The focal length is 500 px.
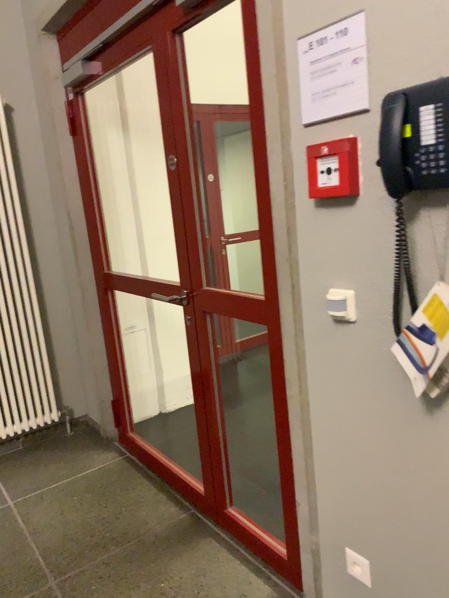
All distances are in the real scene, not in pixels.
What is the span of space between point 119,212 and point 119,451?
4.82 feet

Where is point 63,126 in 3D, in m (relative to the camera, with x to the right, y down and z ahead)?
(-0.92, -0.96, 2.84)

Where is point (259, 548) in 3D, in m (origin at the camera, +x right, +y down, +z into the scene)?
(0.14, 1.02, 1.96)

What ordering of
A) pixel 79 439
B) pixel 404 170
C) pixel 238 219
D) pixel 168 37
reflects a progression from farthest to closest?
pixel 238 219 → pixel 79 439 → pixel 168 37 → pixel 404 170

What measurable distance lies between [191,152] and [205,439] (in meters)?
1.23

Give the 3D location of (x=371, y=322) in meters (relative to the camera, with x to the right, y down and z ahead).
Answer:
(0.37, 0.07, 1.24)

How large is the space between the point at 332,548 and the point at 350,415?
1.57 feet

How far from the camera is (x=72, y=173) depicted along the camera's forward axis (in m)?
2.85

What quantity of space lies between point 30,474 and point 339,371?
7.15 ft

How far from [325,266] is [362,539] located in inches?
31.1

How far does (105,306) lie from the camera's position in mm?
2869

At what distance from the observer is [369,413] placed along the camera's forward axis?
1.30 metres

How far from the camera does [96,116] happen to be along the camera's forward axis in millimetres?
2967

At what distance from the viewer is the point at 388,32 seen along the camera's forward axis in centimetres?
106

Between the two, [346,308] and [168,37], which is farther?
[168,37]

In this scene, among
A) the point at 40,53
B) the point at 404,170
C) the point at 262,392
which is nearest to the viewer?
the point at 404,170

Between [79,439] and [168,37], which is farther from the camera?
[79,439]

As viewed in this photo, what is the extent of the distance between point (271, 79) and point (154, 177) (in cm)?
197

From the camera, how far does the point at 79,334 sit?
3252mm

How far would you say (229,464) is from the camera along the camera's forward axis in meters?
2.70

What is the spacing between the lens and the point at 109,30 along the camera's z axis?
211 cm

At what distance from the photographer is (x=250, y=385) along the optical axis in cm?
378
